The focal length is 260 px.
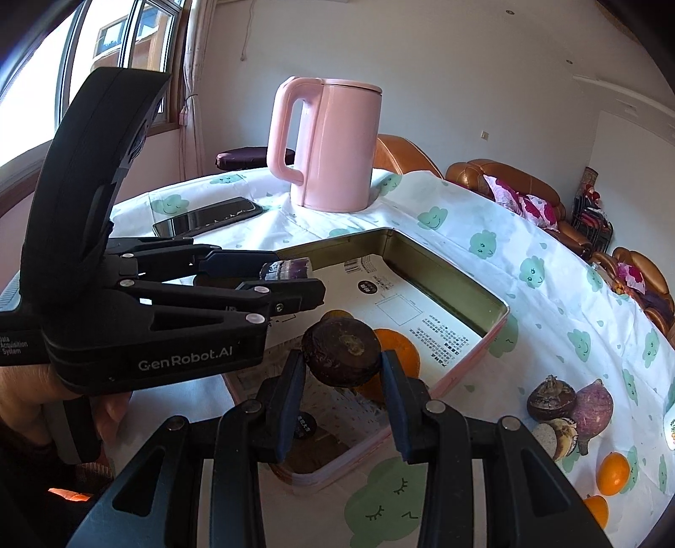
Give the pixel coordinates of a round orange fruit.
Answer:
(400, 347)

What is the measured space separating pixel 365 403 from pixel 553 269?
0.363m

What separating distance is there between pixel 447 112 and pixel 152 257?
2830 mm

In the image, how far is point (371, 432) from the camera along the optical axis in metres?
0.138

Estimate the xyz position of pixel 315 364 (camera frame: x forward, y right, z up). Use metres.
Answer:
(0.112, -0.011, -0.033)

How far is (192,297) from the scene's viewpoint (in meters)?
0.091

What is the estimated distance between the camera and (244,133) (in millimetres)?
1835

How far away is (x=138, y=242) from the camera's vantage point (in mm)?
123

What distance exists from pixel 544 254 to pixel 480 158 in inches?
108.70

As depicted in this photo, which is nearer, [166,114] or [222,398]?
[222,398]

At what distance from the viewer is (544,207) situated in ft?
7.156

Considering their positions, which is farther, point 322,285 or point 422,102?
point 422,102

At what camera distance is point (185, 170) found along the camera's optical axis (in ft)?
5.304

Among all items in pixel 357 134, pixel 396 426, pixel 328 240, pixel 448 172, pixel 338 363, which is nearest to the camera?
pixel 396 426

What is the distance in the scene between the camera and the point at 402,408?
0.079 m

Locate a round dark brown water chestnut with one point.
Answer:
(341, 356)

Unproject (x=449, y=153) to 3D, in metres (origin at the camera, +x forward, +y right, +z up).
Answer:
(2.274, 1.145, 1.438)

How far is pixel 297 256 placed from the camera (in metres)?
0.213

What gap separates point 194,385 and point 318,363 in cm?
9.6
